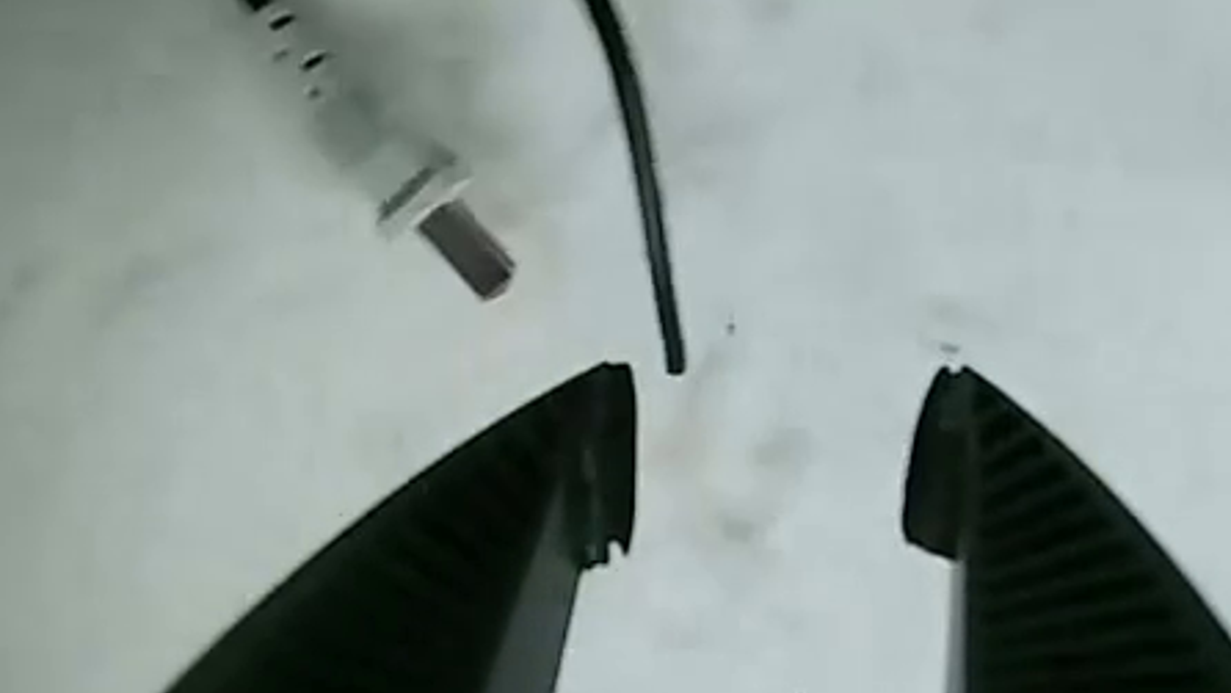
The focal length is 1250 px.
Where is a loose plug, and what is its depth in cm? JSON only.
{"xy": [440, 222], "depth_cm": 19.7}
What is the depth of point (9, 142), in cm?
19.2
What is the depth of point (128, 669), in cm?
22.3
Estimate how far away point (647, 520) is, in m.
0.22
